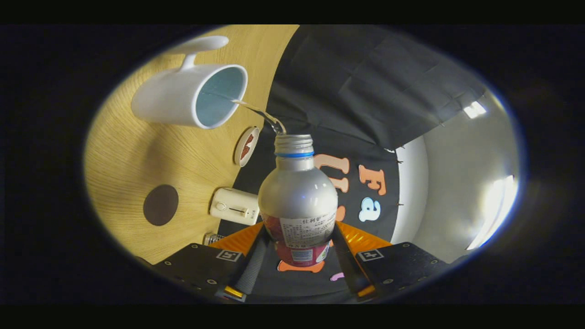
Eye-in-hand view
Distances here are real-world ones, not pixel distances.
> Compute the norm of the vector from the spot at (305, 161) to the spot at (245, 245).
That's roughly 8.4 centimetres.
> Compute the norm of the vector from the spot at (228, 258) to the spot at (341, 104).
That's roughly 105.6 centimetres.
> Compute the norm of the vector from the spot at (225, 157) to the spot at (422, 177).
That's roughly 239.1 centimetres.
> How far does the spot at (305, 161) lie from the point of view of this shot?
About 10.4 centimetres from the camera.
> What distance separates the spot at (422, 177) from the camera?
Maybe 162.3 centimetres.
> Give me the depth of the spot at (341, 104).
About 88.7 centimetres from the camera.
